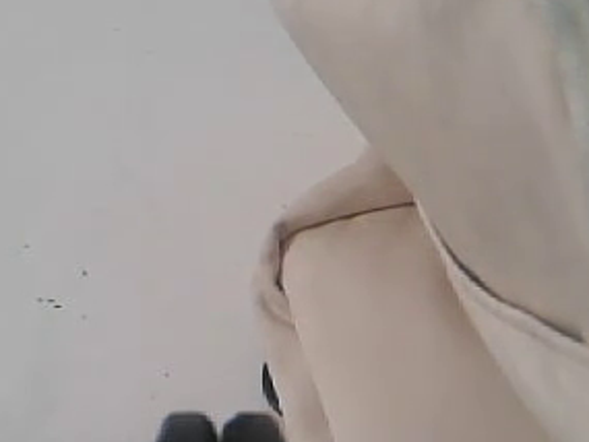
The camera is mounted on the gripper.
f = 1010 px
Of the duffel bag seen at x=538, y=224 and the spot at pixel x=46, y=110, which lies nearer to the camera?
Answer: duffel bag seen at x=538, y=224
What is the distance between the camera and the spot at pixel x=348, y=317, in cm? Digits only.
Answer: 31.4
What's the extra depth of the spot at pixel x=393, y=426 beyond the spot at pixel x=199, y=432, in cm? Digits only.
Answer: 17.5
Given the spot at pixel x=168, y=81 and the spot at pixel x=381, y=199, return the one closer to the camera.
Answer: spot at pixel x=381, y=199
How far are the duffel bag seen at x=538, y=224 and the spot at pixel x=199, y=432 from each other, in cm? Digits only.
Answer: 5.1
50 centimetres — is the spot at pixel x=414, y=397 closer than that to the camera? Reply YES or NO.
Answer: YES
